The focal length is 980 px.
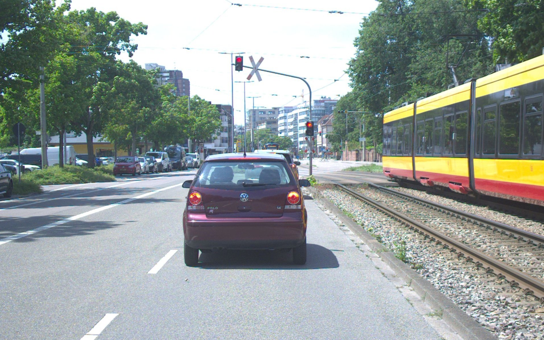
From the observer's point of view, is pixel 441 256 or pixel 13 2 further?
pixel 13 2

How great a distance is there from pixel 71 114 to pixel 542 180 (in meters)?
43.1

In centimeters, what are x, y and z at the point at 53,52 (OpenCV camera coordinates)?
(-936, -502, 4209)

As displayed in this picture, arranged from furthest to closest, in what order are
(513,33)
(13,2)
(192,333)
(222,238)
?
(513,33) > (13,2) > (222,238) > (192,333)

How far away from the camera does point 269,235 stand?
473 inches

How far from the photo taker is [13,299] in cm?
999

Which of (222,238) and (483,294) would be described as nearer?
(483,294)

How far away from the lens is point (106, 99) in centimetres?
6919

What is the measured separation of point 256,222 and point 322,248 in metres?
3.34

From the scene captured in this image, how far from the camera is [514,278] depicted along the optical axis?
460 inches

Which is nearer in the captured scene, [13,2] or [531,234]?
[531,234]

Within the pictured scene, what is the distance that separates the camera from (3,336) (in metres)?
7.95

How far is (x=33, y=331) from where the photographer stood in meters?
8.21

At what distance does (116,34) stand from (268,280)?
61.5 meters

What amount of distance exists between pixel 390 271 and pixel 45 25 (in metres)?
31.5

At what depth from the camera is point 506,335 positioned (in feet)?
26.1

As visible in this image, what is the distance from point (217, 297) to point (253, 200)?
7.66 ft

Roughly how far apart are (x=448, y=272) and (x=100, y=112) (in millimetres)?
60765

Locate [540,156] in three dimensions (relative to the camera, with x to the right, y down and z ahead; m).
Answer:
(5.54, -0.27, 20.23)

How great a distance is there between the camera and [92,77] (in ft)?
198

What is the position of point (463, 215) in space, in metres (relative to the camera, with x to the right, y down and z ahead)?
(4.52, 1.07, 23.11)

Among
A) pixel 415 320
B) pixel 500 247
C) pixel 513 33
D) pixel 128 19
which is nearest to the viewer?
pixel 415 320

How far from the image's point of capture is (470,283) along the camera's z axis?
36.6 ft
